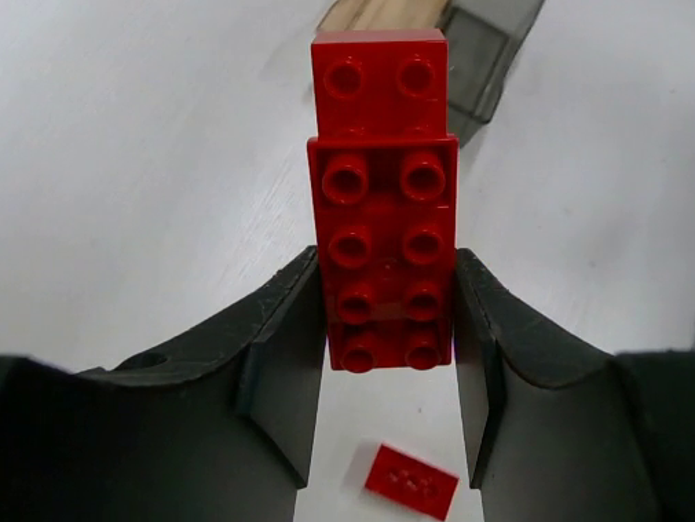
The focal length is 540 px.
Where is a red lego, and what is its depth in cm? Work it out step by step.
Position in the image: (406, 481)
Edge pixels: (372, 465), (452, 501)
Size in the image = sqrt((452 - 372)**2 + (501 - 465)**2) = 88 px
Physical size ~ 6.5 cm
Depth = focal length * physical size / size in the image = 540 * 6.5 / 88 = 39.9 cm
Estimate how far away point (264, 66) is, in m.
0.48
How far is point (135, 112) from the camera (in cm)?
44.1
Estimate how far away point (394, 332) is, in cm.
13.6
